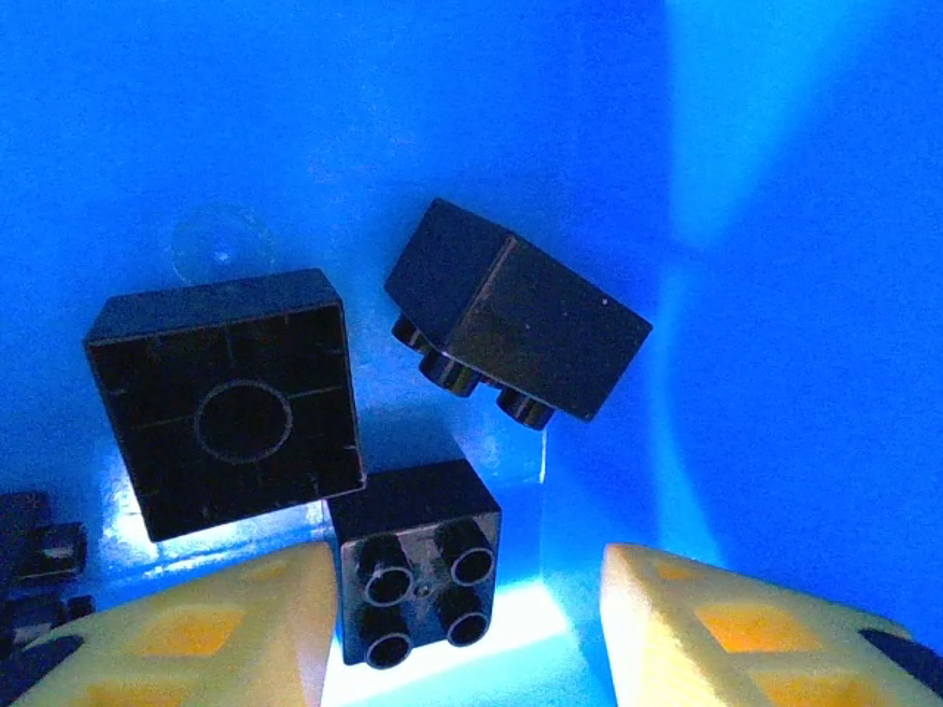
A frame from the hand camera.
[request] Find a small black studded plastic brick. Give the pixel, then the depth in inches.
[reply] column 420, row 567, 4.2 in
